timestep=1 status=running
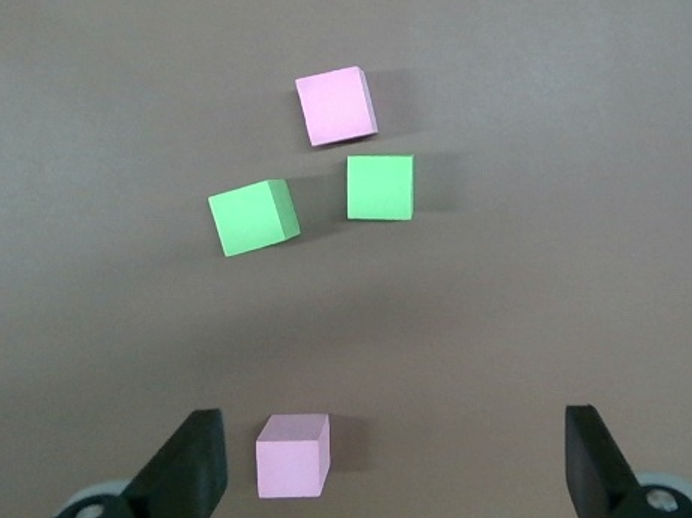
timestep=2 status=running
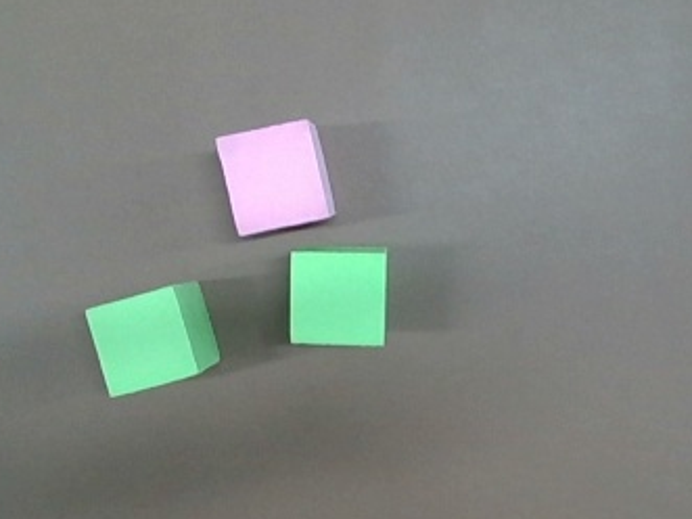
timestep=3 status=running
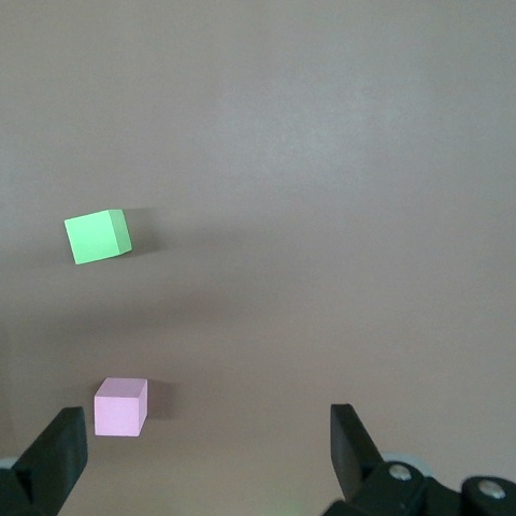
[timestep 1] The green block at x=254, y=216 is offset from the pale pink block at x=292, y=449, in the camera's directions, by 2.9 cm to the left, 23.0 cm up and 2.8 cm back.
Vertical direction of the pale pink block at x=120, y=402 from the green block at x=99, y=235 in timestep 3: down
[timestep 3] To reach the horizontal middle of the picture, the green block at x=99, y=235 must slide right.
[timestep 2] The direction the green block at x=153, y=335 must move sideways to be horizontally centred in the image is right.
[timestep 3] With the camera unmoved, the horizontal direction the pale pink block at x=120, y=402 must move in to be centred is right.
